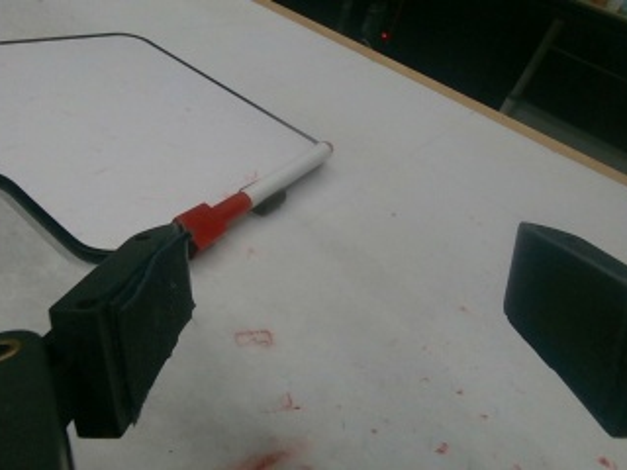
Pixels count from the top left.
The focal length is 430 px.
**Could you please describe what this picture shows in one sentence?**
A robot gripper's two dark fingers are open above a pale, red-smudged table, where a white marker with a red cap lies by a dark-edged white board or panel.

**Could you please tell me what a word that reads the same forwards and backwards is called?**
A palindrome

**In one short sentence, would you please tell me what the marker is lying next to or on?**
The marker is lying at the edge of a flat white panel with a dark border.

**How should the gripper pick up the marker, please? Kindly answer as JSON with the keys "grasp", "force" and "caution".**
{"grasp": "close the fingers across the middle of the barrel, at right angles to its length", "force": "gentle but firm", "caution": "avoid pulling on the cap, as it could come off"}

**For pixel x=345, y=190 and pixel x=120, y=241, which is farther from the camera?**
Pixel x=345, y=190.

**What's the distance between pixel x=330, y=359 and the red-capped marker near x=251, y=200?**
8 centimetres.

